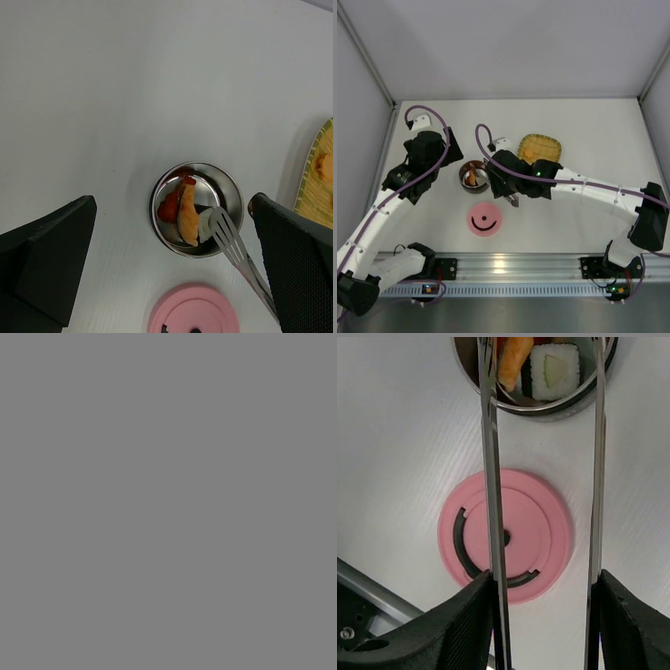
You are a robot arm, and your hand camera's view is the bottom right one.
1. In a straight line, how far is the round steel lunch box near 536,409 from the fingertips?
Something like 5.5 in.
